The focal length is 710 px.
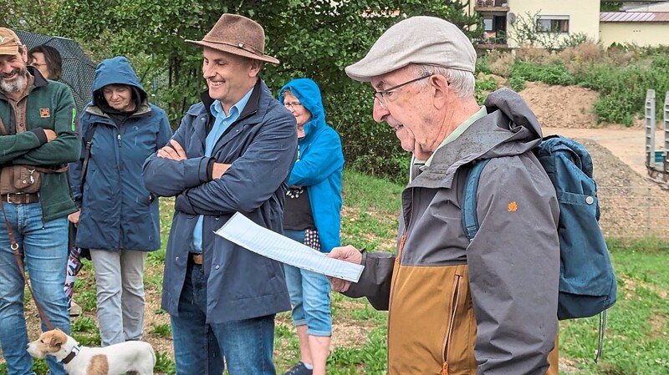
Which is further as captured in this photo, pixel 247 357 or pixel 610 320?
pixel 610 320

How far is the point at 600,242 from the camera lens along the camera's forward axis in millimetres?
1900

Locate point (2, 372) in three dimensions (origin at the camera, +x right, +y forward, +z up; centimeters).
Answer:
(-217, 466, -121)

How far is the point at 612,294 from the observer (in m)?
1.97

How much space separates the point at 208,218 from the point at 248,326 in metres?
0.52

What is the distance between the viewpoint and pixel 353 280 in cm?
242

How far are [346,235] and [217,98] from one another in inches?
284

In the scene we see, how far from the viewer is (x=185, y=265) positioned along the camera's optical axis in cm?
324

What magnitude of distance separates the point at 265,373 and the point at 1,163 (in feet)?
6.74

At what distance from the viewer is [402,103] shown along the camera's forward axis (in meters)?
2.06

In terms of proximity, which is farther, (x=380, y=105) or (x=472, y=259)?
(x=380, y=105)

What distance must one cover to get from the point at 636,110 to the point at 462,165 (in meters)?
35.5

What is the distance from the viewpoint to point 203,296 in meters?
3.22

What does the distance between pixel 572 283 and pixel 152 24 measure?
33.6 feet

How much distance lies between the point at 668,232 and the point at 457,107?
514 inches

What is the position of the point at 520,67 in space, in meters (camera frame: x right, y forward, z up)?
(10.05, 38.53, 6.51)

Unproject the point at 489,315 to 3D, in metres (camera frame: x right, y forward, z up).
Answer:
(0.38, 1.75, -0.31)

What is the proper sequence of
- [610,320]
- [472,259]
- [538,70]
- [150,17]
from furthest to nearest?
[538,70], [150,17], [610,320], [472,259]

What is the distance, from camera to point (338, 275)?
2.41 meters

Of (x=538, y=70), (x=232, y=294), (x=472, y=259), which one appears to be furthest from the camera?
(x=538, y=70)

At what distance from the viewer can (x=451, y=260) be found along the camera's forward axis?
1877 mm

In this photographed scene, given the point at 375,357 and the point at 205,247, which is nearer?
the point at 205,247

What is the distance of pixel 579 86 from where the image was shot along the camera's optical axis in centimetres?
3650
